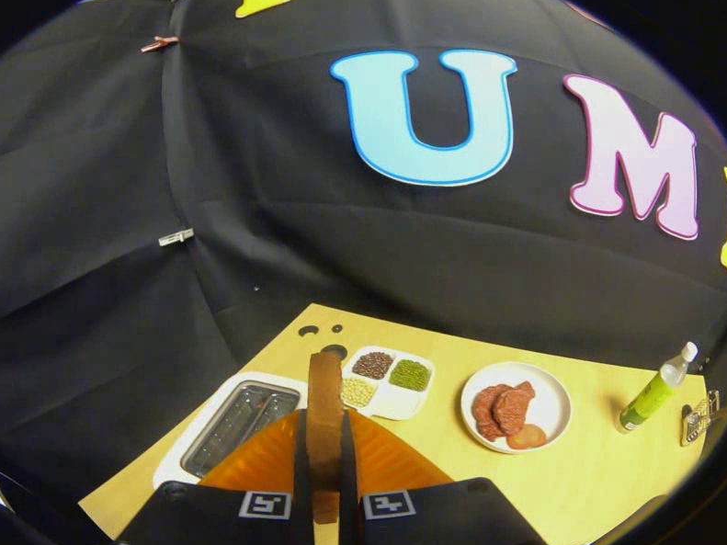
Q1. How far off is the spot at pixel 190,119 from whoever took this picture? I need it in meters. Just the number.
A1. 0.604

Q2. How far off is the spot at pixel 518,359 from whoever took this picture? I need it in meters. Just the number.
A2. 0.504

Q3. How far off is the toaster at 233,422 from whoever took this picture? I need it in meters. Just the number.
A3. 0.236

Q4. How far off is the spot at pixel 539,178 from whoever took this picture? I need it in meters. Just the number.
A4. 0.411

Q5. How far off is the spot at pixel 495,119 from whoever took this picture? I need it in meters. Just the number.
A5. 0.392

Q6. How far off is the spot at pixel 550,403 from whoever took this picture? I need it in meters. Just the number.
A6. 0.385

